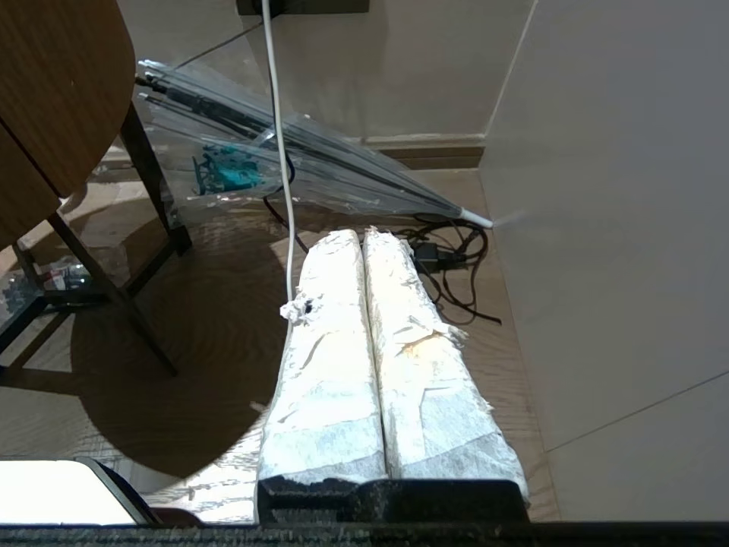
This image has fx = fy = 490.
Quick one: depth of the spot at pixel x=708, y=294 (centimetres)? 38.1 centimetres
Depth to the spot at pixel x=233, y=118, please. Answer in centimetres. 72.0 centimetres
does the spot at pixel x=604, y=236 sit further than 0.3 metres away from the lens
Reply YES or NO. YES
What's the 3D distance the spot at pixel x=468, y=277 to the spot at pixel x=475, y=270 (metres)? 0.017 metres
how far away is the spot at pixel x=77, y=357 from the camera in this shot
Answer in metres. 0.713 metres
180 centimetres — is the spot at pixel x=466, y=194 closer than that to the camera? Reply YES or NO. YES
